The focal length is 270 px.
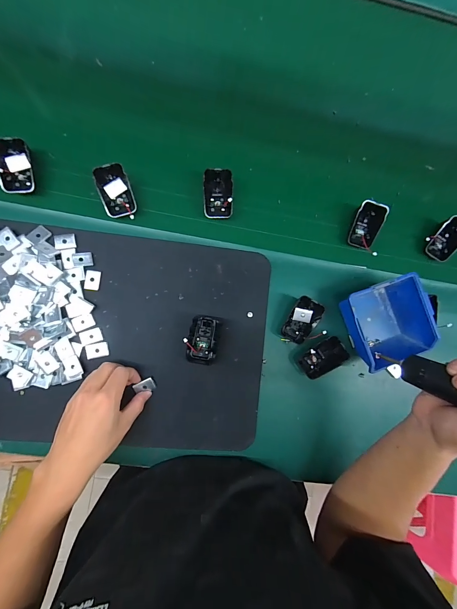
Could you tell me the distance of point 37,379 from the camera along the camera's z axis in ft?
1.217

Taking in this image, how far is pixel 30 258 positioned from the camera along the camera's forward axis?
377 millimetres

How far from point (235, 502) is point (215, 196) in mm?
412

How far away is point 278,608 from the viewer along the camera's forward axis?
0.644ft

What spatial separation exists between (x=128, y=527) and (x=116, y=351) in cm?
20.5

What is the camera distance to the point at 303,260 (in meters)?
0.441

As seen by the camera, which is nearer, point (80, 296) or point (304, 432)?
point (80, 296)

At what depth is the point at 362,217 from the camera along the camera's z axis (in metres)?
0.448

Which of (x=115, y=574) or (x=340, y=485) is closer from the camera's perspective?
(x=115, y=574)

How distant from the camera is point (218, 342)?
41.5 centimetres

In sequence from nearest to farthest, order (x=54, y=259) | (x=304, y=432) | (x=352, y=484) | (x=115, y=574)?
(x=115, y=574)
(x=352, y=484)
(x=54, y=259)
(x=304, y=432)

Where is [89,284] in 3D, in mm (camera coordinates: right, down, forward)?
(-200, -29, 391)

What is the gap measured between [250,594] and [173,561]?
0.221ft

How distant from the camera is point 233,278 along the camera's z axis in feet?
1.377

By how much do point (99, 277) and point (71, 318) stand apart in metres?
0.070

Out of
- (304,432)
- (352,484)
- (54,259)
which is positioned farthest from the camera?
(304,432)

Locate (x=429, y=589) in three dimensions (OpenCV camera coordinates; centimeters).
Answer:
(19.5, 27.7, 26.4)

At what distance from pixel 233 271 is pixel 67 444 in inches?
11.82

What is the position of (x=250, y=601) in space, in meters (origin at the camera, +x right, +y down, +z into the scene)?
(0.017, 0.220, 0.202)

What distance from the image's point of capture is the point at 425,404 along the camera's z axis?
0.288 meters

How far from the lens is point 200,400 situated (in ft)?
1.328

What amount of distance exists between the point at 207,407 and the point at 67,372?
0.202 m

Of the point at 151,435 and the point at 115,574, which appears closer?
the point at 115,574
